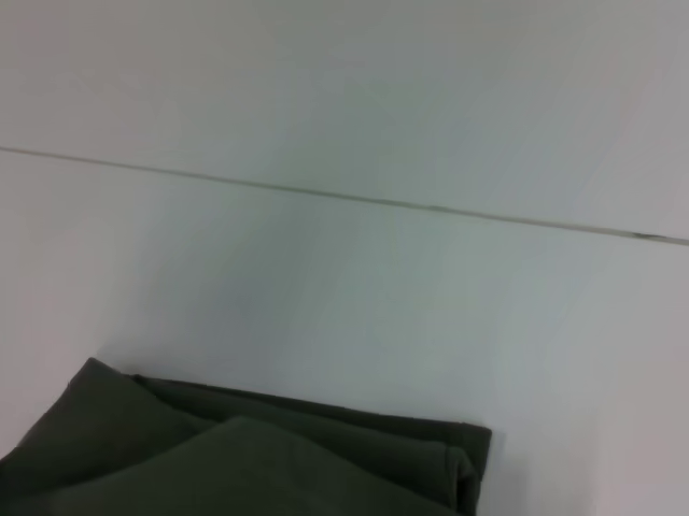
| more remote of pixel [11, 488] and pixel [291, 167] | pixel [291, 167] |
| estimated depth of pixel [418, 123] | 45 cm |
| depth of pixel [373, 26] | 53 cm |
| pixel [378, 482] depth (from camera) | 30 cm |
